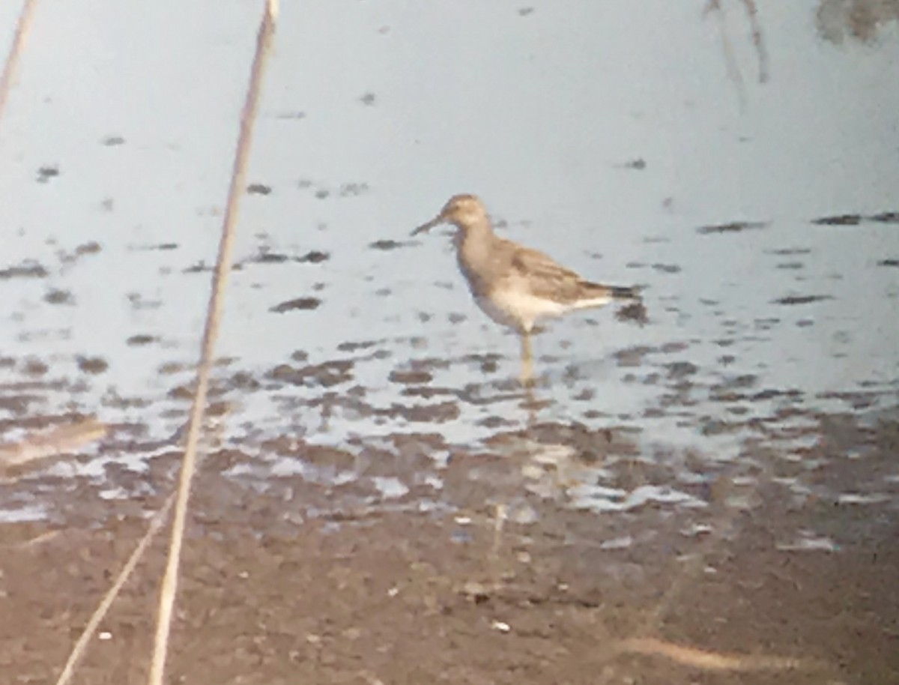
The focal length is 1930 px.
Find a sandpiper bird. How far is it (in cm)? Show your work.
Location: (516, 276)
Opposite edges: (433, 219), (638, 300)
Apparent size = √((638 - 433)² + (300 - 219)²) = 220 px
Real size ≈ 19.0 cm
Distance from the camera = focal length · real size / apparent size = 1930 · 19.0 / 220 = 166.7 cm
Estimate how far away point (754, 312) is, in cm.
163.7
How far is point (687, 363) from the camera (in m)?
1.628
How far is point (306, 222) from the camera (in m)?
1.691
